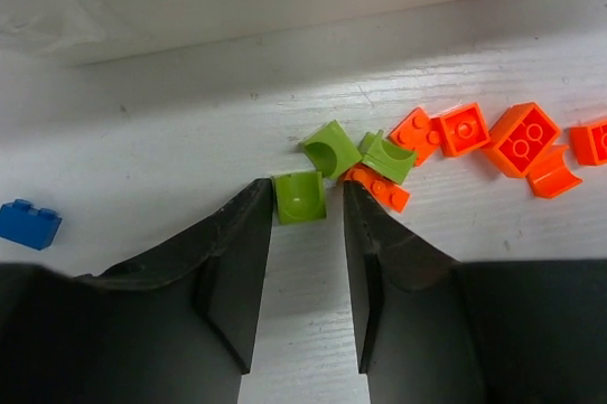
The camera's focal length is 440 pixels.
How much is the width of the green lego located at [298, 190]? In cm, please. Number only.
1.6
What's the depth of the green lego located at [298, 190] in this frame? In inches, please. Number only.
5.8
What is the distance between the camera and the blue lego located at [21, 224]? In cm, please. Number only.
13.4
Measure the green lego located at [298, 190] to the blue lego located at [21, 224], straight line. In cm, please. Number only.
8.6
